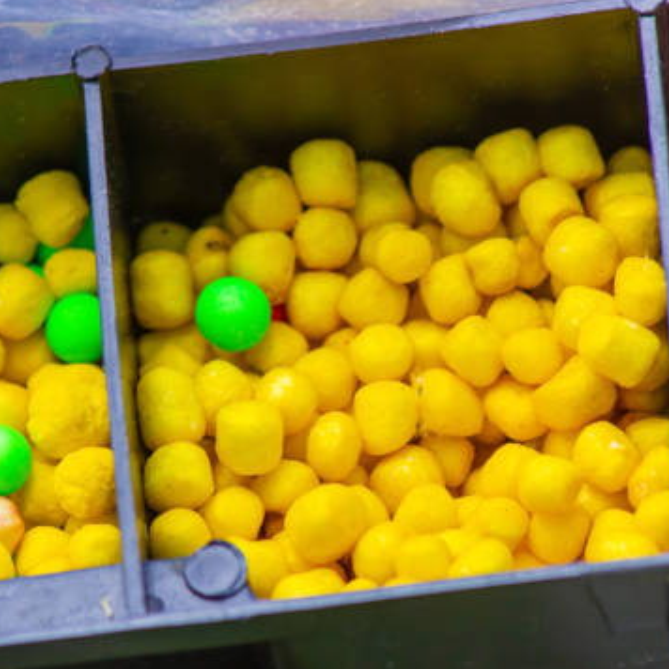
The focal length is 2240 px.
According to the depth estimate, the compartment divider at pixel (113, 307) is 9.1 in from the camera.
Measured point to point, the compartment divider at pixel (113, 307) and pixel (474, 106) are 1.9 in apart.
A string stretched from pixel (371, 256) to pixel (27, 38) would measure 2.0 in.
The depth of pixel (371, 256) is 9.8 in.
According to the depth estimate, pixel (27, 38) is 10.5 in from the camera.
